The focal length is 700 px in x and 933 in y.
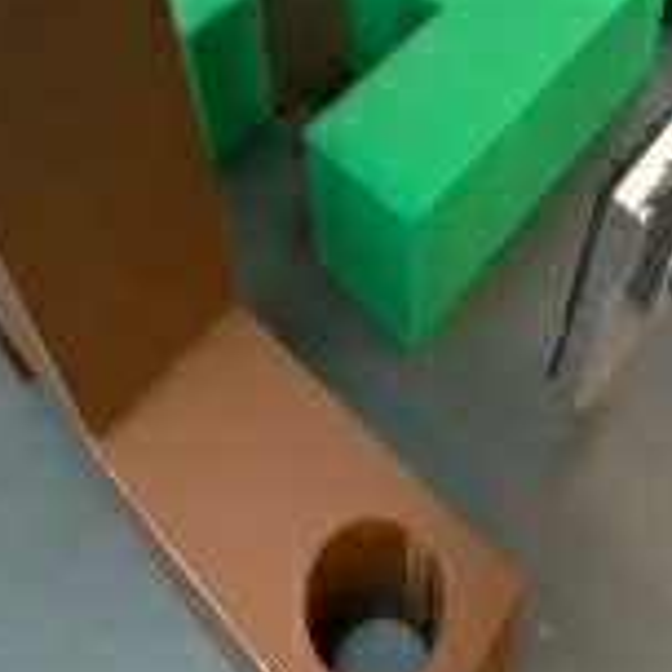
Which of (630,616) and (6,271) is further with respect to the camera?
(630,616)

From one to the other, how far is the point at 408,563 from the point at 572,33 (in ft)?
0.325

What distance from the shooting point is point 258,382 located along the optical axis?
0.373 feet

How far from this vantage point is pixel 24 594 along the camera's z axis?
133 mm

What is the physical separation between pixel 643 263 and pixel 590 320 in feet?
0.045

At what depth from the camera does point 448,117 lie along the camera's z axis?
0.141 meters

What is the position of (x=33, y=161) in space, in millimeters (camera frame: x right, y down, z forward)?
(-35, -15, 83)

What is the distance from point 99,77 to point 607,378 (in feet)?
0.356

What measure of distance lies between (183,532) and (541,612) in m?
0.064

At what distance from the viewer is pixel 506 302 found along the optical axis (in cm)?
15.6

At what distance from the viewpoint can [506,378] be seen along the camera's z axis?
5.75 inches

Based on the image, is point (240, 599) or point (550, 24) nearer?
point (240, 599)

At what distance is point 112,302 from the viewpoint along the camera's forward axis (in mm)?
101

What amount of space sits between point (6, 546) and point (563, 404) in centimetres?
11.3

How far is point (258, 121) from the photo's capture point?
190 millimetres

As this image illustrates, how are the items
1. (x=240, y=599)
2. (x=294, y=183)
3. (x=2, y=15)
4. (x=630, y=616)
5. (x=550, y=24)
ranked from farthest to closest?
(x=294, y=183) > (x=550, y=24) > (x=630, y=616) > (x=240, y=599) > (x=2, y=15)

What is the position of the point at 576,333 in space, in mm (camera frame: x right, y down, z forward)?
(45, 0, 126)

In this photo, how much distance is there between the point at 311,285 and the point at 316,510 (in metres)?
0.067

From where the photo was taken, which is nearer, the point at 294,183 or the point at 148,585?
the point at 148,585

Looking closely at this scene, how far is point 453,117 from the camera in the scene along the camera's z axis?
14.1 centimetres

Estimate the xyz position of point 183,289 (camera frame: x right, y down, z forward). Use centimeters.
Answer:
(-2.4, -0.5, 11.0)

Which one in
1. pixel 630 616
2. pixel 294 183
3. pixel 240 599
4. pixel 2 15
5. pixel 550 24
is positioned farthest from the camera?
pixel 294 183

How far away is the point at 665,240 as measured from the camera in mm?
108
